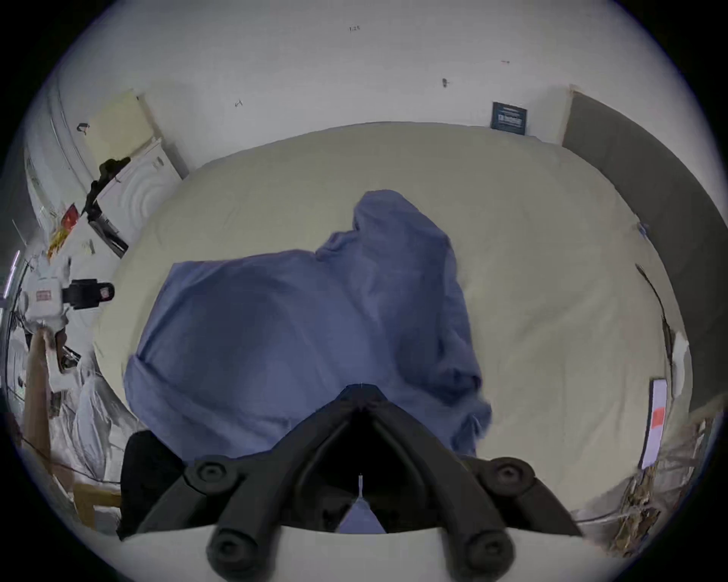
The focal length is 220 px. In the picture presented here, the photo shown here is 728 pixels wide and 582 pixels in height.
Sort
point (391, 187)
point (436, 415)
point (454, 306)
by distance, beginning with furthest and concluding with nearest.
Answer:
point (391, 187) > point (454, 306) > point (436, 415)

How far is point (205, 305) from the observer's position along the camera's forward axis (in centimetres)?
31.0

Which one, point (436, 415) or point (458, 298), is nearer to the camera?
point (436, 415)

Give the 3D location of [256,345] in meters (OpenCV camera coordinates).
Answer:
(-0.146, 0.073, 0.261)

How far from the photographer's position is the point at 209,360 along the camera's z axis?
10.10 inches

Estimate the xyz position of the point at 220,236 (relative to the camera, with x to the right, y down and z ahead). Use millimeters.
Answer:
(-335, -128, 419)

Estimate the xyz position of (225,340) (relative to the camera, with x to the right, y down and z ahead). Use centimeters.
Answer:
(-20.5, 7.2, 27.2)

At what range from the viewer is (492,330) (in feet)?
0.757

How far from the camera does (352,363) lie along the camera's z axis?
231 millimetres

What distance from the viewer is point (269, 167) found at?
0.593 m

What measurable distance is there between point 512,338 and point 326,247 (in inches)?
11.47

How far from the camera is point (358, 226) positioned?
1.098 ft

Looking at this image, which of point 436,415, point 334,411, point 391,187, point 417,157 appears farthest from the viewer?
point 417,157

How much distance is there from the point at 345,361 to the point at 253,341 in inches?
5.27

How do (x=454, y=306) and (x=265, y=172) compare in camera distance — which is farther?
(x=265, y=172)

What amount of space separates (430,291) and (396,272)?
0.051 meters

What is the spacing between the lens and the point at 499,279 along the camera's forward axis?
0.863ft

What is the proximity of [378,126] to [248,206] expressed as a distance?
0.611 meters

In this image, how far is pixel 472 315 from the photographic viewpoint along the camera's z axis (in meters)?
0.245

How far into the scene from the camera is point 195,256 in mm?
400

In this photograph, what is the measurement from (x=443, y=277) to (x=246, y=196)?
54.3 cm

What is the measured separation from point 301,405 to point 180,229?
66.9 cm

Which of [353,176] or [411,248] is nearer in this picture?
[411,248]
